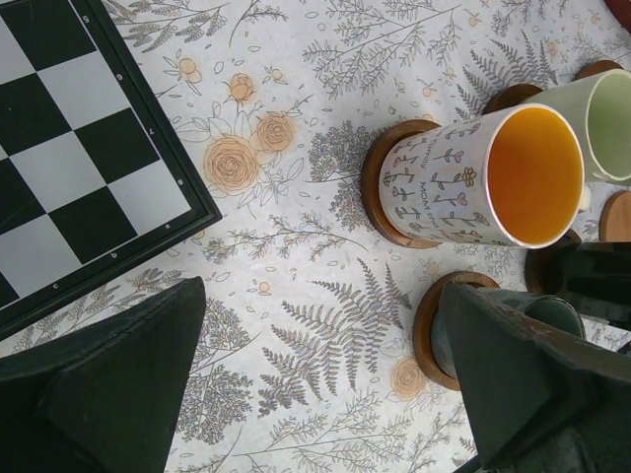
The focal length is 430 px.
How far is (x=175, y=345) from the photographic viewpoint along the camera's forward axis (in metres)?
0.122

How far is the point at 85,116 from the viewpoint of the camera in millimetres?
252

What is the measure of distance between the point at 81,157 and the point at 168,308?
179 mm

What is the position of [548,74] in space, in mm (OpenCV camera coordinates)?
(241, -168, 428)

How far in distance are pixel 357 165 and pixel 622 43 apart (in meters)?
0.382

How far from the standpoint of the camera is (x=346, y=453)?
35.1 cm

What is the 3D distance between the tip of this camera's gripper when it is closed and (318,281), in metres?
0.188

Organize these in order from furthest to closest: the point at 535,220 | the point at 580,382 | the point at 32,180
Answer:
the point at 535,220
the point at 32,180
the point at 580,382

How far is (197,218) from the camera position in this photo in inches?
10.98

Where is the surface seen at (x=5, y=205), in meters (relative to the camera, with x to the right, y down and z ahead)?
(-0.171, -0.017, 0.238)

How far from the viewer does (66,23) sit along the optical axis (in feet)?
0.809

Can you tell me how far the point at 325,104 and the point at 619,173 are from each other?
24.6 cm

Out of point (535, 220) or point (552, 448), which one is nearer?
point (552, 448)

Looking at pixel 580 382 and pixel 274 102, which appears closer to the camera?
pixel 580 382

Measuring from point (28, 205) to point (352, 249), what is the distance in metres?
0.220

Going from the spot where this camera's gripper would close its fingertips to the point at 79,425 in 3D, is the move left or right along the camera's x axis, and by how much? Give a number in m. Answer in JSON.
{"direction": "left", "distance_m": 0.045}

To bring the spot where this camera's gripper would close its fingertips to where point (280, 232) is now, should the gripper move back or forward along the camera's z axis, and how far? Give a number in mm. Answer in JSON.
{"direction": "forward", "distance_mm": 174}

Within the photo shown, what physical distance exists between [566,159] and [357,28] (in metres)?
0.190

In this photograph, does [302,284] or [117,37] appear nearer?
[117,37]

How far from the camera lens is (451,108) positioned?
0.380m

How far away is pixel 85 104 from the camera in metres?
0.252

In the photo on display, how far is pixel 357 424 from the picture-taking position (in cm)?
35.4

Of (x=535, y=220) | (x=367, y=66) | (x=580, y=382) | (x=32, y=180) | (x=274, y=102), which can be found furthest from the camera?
(x=367, y=66)

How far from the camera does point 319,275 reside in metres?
0.336

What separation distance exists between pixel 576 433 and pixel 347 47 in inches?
12.86

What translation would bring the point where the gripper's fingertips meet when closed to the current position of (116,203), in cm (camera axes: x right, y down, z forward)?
(-12.3, -4.0, 11.1)

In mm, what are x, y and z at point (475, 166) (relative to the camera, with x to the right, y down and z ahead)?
(91, -40, 238)
